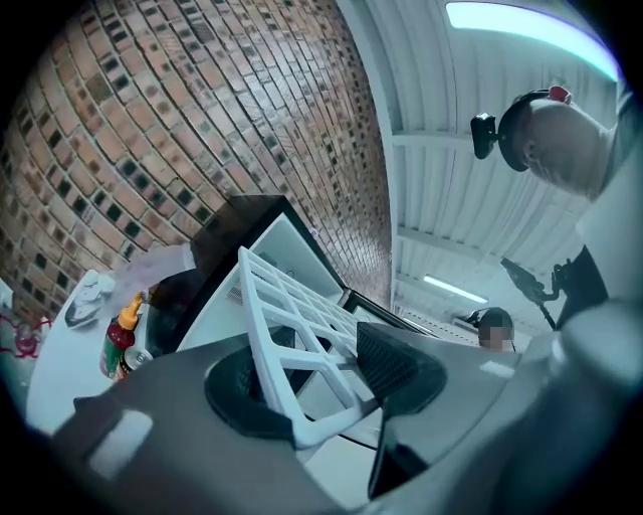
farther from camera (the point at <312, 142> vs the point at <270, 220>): The point at <312, 142>
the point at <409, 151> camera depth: 136.6 cm
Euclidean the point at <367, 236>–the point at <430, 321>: 530.3 cm
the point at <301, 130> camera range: 55.9 cm
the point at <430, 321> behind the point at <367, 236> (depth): 311.1 cm
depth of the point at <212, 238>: 29.6 cm
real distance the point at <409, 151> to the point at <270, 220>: 187.4 cm
